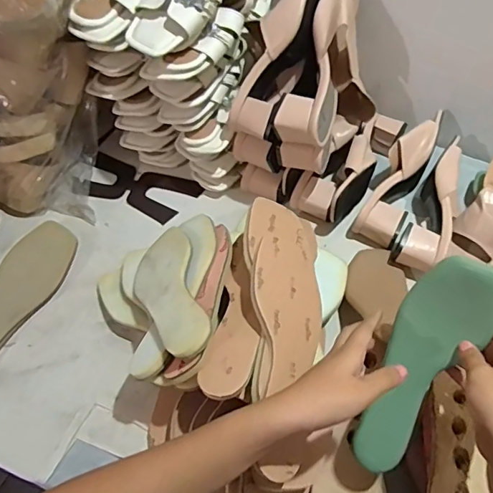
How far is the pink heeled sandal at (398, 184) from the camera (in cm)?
72.2
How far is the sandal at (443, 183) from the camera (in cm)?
70.3
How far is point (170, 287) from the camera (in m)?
0.540
